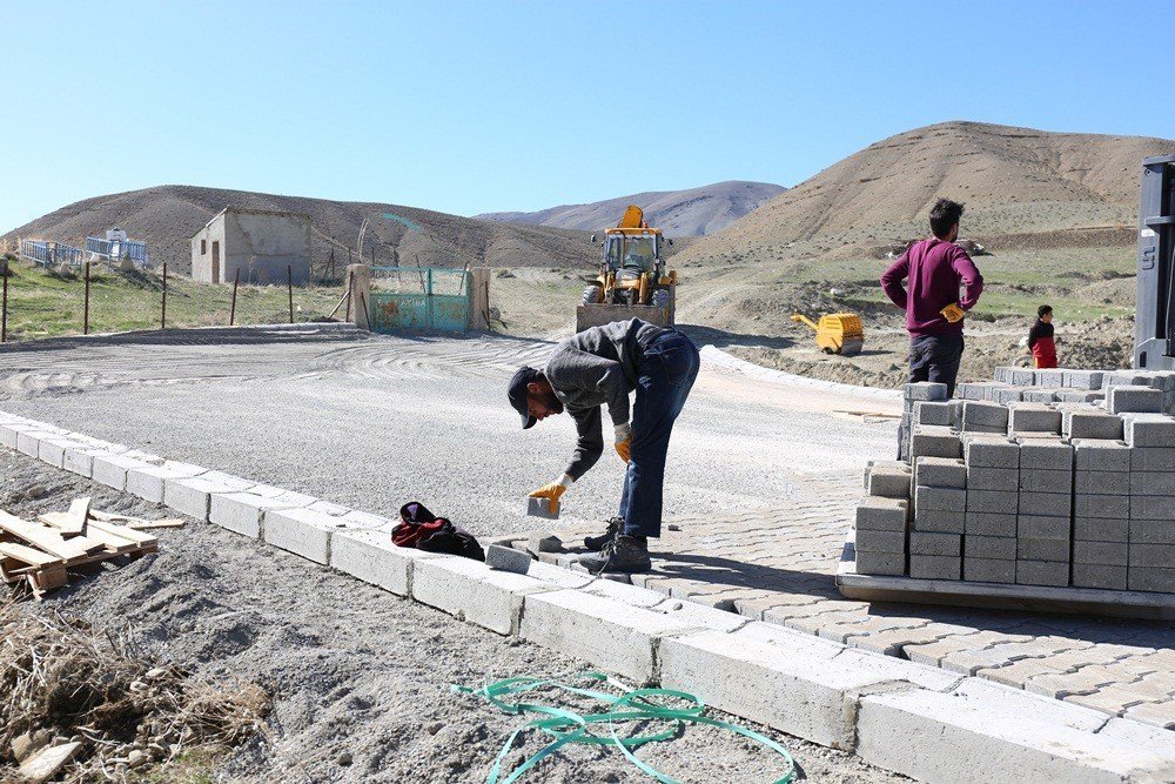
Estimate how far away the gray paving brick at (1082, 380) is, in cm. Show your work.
Endpoints: (1063, 378), (1102, 380)
Actual size: about 23.2 cm
Apparent size = sqrt((1102 - 1063)^2 + (380 - 378)^2) = 39 px
Focal length: about 1020 px
Distance from the camera = focal length * actual size / apparent size = 1020 * 23.2 / 39 = 606.8 cm
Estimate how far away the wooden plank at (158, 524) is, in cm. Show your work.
Endpoints: (124, 524), (185, 524)
Actual size: about 37.6 cm
Apparent size = 185 - 124 = 61 px
Distance from the camera = focal length * actual size / apparent size = 1020 * 37.6 / 61 = 628.7 cm
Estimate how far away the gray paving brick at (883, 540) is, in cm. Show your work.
Endpoints: (854, 541), (905, 542)
Actual size: about 22.2 cm
Apparent size = sqrt((905 - 854)^2 + (542 - 541)^2) = 51 px
Distance from the camera = focal length * actual size / apparent size = 1020 * 22.2 / 51 = 444.0 cm
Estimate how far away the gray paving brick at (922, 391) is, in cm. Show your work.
Endpoints: (903, 391), (947, 391)
Actual size: about 23.1 cm
Apparent size = 947 - 903 = 44 px
Distance from the camera = focal length * actual size / apparent size = 1020 * 23.1 / 44 = 535.5 cm
